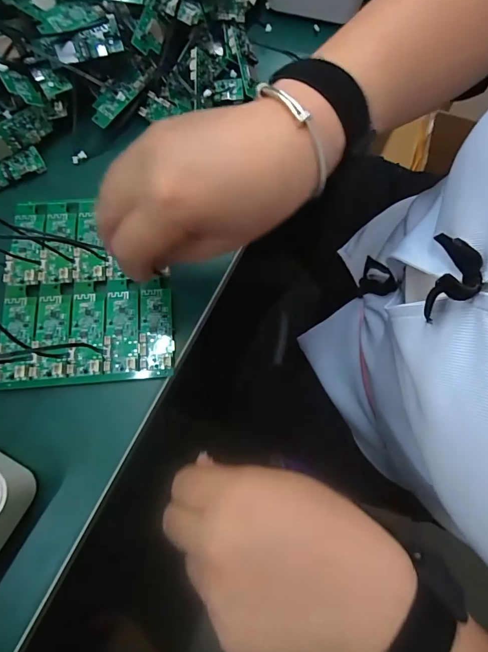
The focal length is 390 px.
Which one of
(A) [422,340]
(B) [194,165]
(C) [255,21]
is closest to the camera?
(B) [194,165]

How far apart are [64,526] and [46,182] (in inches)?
10.23

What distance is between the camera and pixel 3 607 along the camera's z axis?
0.24m

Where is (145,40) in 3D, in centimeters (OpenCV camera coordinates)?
(-7.9, -22.8, 29.3)

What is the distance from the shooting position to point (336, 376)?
0.40 metres

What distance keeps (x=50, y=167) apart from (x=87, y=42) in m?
0.10

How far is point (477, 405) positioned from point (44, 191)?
1.115 ft

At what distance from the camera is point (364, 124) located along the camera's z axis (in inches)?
8.21

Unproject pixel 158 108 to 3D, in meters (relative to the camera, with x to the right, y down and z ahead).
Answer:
(-0.076, -0.192, 0.328)

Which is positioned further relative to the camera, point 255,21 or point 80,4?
point 255,21

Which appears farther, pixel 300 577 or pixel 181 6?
pixel 181 6

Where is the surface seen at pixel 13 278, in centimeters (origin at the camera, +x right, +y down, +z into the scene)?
(-17.1, -3.6, 28.4)

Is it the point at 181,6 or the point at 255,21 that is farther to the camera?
the point at 255,21

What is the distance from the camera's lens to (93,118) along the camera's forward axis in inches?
12.42

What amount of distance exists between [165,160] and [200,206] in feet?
0.09

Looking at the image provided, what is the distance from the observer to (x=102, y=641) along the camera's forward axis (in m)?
0.79

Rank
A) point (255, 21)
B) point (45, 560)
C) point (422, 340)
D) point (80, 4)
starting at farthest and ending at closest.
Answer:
point (255, 21), point (80, 4), point (45, 560), point (422, 340)

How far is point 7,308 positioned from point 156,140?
176 millimetres

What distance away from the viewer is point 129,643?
0.81 m

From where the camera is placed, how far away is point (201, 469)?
23.1cm

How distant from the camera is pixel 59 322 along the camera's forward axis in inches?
10.98

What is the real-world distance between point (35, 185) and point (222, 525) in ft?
0.97

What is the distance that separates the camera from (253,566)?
0.19m
